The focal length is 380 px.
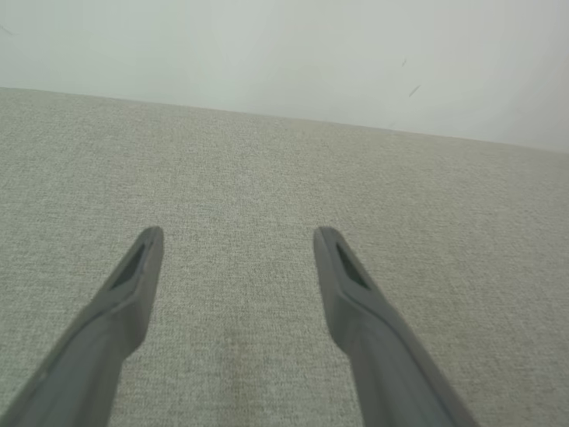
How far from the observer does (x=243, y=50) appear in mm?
481

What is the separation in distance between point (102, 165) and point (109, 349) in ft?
0.647

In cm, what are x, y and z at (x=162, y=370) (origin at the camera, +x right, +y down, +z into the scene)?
(-4.9, 6.3, 14.7)

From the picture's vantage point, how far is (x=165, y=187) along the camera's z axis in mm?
231

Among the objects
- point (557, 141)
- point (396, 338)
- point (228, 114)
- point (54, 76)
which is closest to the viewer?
point (396, 338)

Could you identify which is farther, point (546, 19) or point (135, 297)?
point (546, 19)

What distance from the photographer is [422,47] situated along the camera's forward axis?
52.6 cm

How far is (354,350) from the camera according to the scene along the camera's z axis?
0.258ft

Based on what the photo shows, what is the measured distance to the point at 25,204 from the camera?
7.66 inches

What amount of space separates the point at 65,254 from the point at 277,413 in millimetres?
122

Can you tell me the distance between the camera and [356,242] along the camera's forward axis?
23.0 cm

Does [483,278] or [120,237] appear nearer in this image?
[120,237]

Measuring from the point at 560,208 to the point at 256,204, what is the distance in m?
0.255

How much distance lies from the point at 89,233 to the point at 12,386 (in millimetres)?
81

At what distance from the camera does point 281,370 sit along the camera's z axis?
160 mm

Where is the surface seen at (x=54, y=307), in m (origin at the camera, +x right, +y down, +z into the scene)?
(-0.100, 0.042, 0.154)

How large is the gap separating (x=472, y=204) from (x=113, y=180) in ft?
0.839

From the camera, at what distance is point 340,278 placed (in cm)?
8.5

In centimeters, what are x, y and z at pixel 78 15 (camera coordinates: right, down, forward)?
(-24.9, -24.0, 41.5)

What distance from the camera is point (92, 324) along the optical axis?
2.75 inches

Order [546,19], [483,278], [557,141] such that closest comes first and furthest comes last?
[483,278]
[546,19]
[557,141]

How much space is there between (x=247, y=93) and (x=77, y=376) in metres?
0.497

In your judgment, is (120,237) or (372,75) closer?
(120,237)
